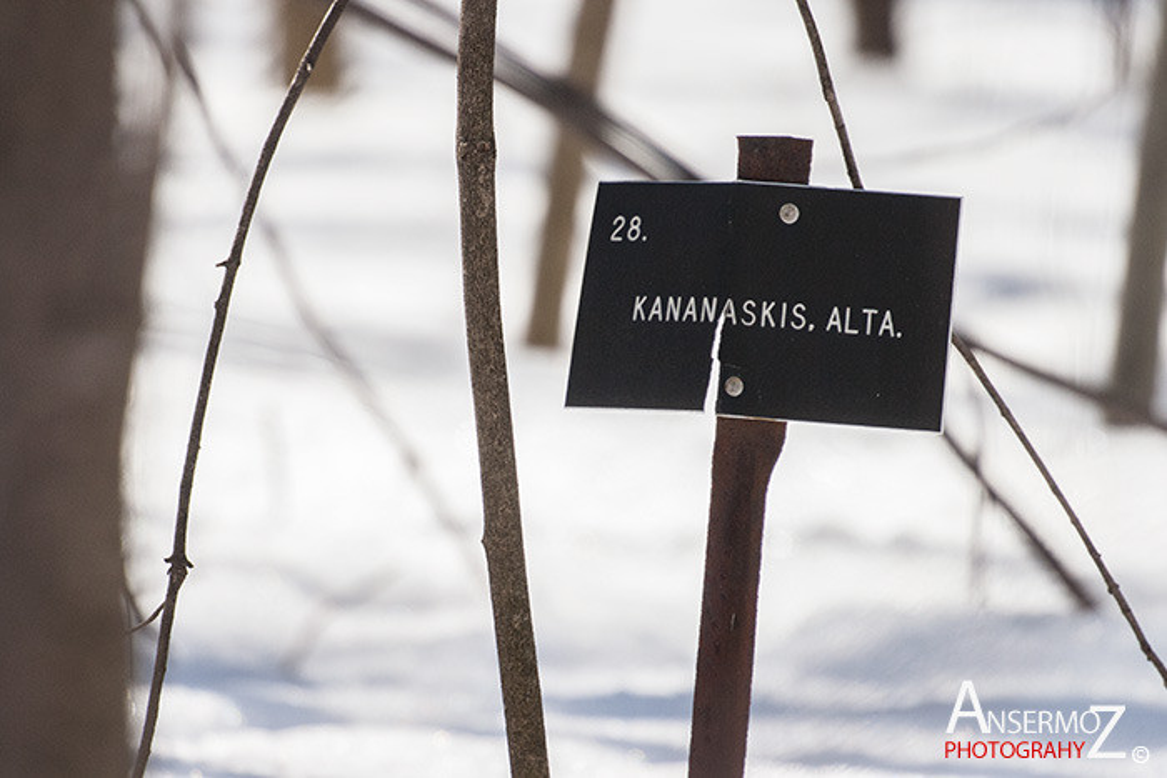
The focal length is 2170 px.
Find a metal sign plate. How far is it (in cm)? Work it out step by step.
Position in the image: (767, 302)
Endpoints: (580, 299), (951, 305)
Size in pixels = sqrt((951 - 580)^2 + (305 - 299)^2) = 371 px
Actual size ≈ 13.6 cm
Depth = focal length * actual size / size in pixels = 2170 * 13.6 / 371 = 79.5 cm
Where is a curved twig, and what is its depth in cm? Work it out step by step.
Position in the image: (1062, 503)
Endpoints: (959, 337), (1166, 683)
Size in pixels = sqrt((1166 - 959)^2 + (683 - 337)^2) = 403 px
Actual size ≈ 14.2 cm
Depth = focal length * actual size / size in pixels = 2170 * 14.2 / 403 = 76.5 cm
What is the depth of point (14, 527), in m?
0.82
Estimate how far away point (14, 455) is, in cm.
82.3
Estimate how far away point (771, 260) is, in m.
0.80
